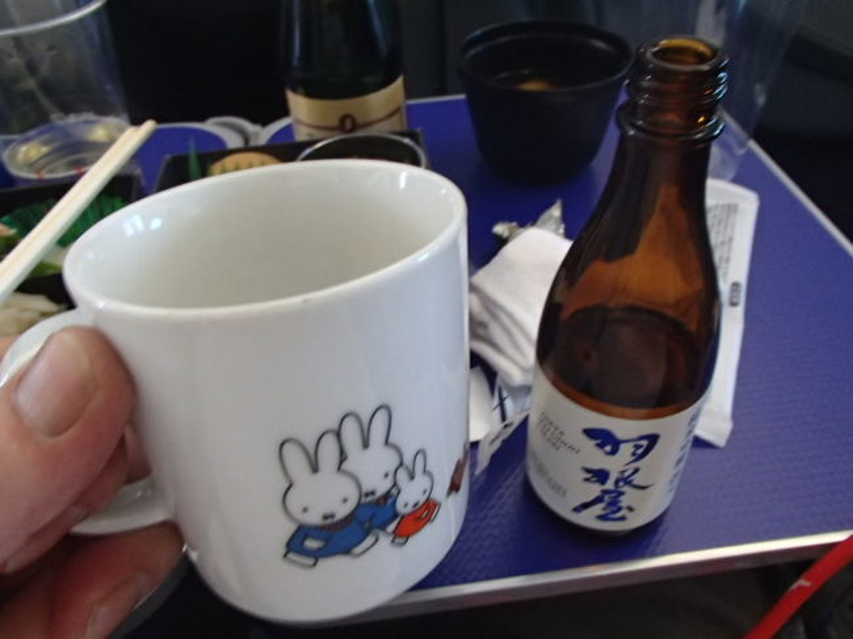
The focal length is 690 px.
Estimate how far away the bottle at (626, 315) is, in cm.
20.1
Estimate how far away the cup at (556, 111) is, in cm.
40.5
